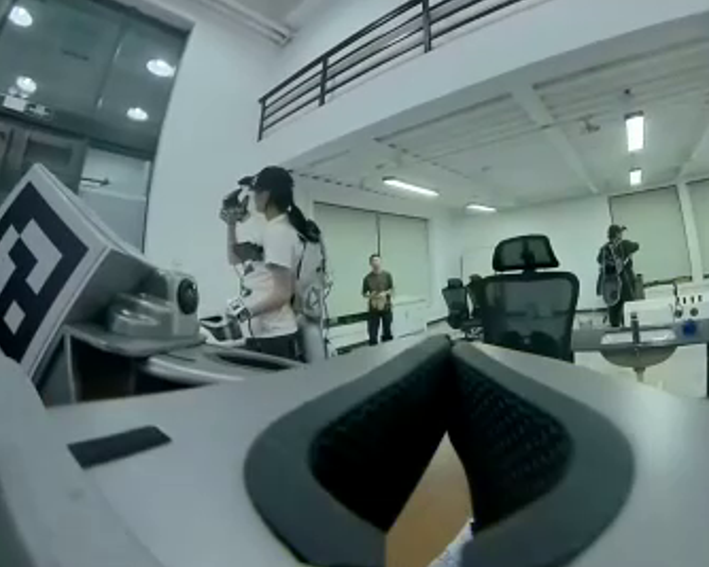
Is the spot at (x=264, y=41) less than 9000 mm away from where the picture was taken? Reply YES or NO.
YES

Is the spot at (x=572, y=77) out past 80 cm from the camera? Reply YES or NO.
YES

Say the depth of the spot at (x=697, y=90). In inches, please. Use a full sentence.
Looking through the camera, the spot at (x=697, y=90) is about 58.0 in away.

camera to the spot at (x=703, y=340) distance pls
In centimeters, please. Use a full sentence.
The estimated depth of the spot at (x=703, y=340) from the camera is 108.1 cm.

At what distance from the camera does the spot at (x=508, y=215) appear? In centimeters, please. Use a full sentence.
The spot at (x=508, y=215) has a depth from the camera of 571.0 cm.

